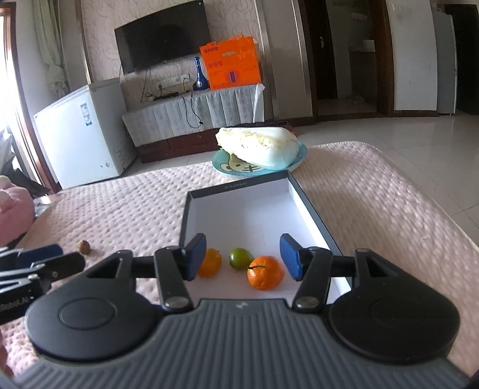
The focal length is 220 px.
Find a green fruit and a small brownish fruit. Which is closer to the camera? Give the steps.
Green fruit: pixel (240, 258), depth ≈ 24.9 cm
Small brownish fruit: pixel (84, 246), depth ≈ 31.5 cm
Depths: 24.9 < 31.5
Closer: green fruit
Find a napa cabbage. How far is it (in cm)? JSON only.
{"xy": [259, 145], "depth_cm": 42.4}
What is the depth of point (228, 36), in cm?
172.5
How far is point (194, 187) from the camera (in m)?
0.459
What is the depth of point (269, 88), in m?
1.946
